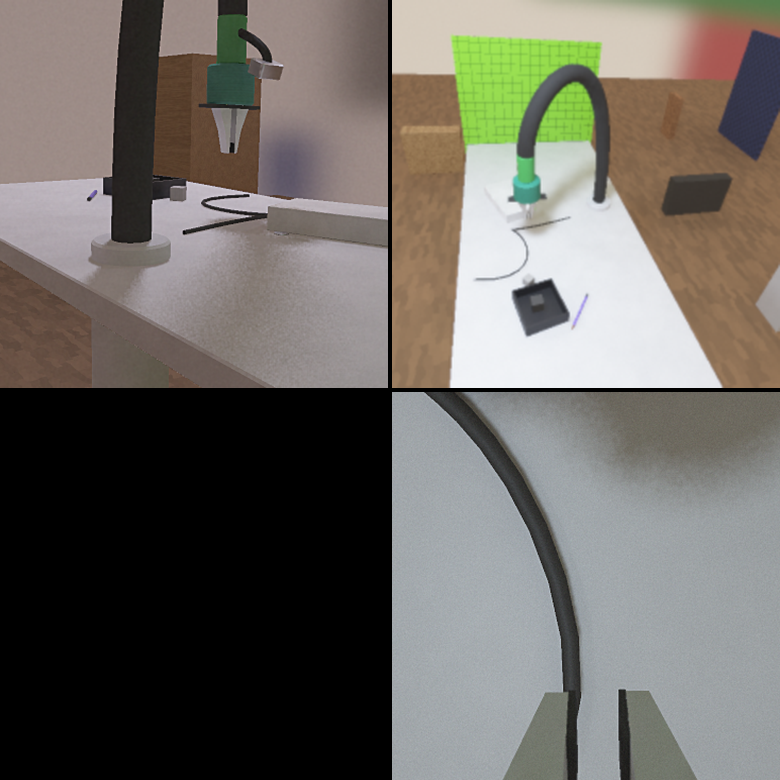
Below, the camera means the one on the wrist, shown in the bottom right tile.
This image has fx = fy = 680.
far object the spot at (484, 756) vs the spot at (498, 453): The spot at (484, 756).
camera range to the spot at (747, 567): 22.8 centimeters.
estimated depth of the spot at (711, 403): 20.9 centimeters.
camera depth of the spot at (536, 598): 23.1 centimeters.
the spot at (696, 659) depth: 24.0 centimeters.
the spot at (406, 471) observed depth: 21.4 centimeters.
